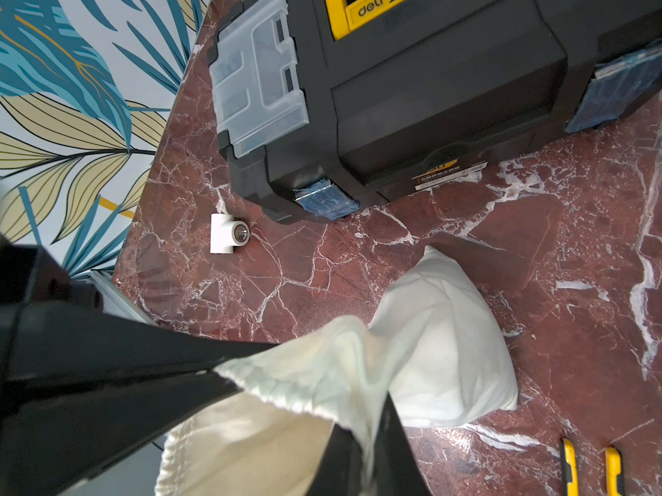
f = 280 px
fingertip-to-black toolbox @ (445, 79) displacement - right: 5.4 cm, up: 9.7 cm, forward: 16.2 cm
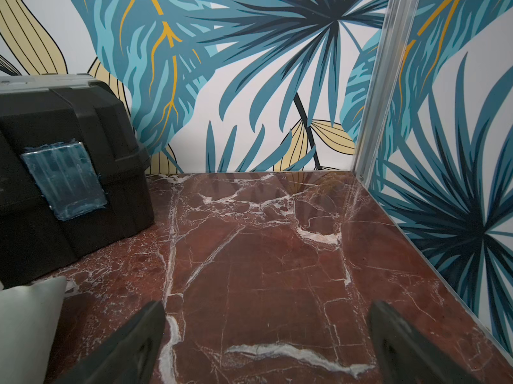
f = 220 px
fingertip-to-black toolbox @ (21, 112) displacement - left: 22.3 cm, up: 5.8 cm, forward: 13.9 cm
